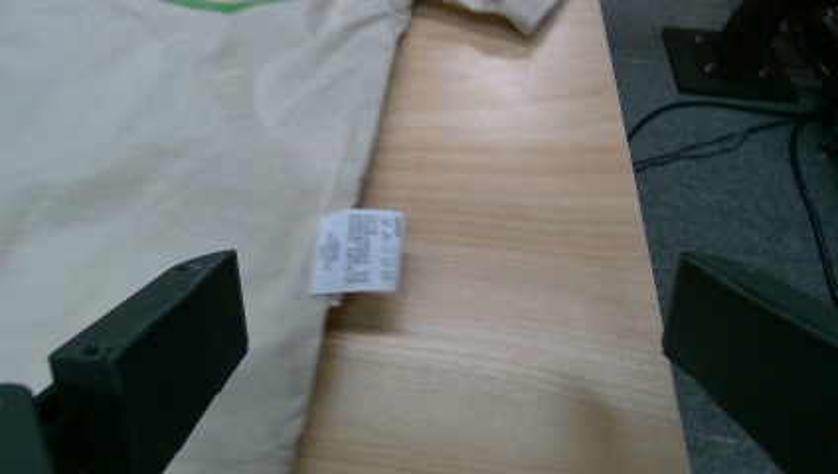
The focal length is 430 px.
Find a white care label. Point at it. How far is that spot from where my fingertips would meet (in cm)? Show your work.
Where the fingertips would meet: pixel (452, 261), depth ~ 11.2 cm
White care label: pixel (356, 251), depth ~ 12.5 cm
Forward = object depth - fingertip depth = 12.5 - 11.2 = 1.3 cm
Right of the fingertips ~ -2.7 cm
Down from the fingertips ~ -0.2 cm
Total distance = sqrt(forward**2 + right**2 + down**2) = sqrt(1.3**2 + (-2.7)**2 + (-0.2)**2) = 3.0 cm
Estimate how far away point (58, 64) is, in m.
0.191
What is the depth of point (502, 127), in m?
0.169
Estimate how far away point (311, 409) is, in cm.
11.3
